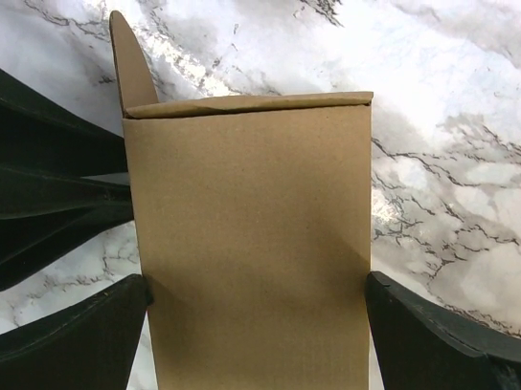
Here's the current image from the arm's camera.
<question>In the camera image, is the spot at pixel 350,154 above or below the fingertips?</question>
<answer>above</answer>
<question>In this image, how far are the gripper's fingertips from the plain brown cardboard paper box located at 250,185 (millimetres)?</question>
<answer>38 mm</answer>
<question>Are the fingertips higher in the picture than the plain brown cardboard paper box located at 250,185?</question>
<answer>no</answer>
